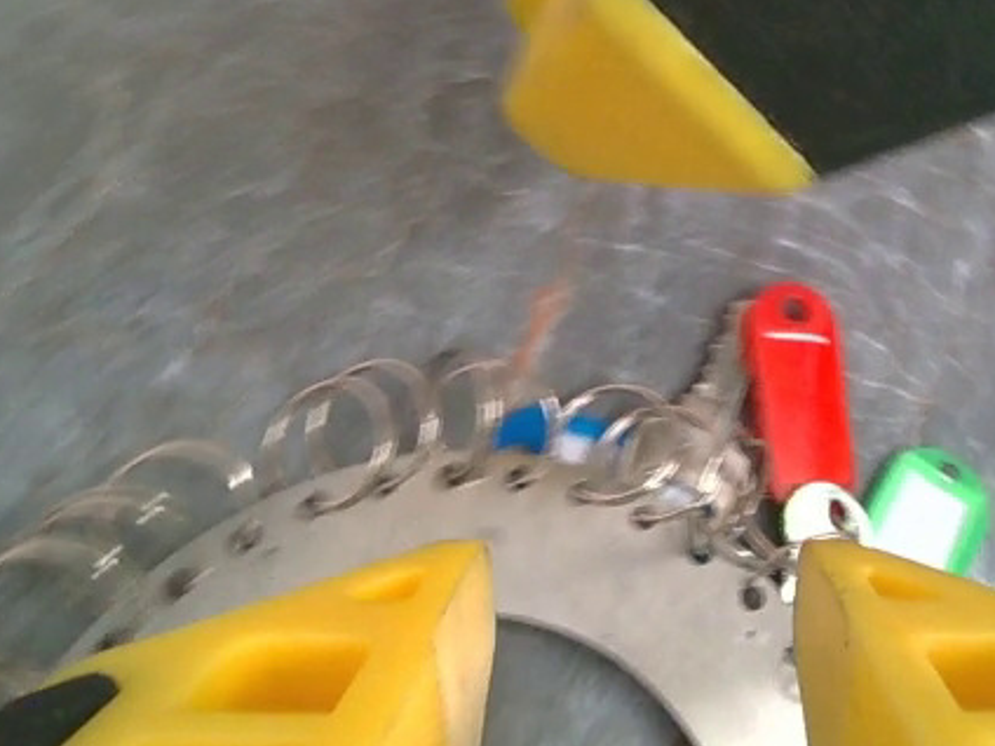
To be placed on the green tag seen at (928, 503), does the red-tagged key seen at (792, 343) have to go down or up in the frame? down
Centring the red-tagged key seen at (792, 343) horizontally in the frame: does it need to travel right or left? left
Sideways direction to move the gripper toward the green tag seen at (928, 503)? right
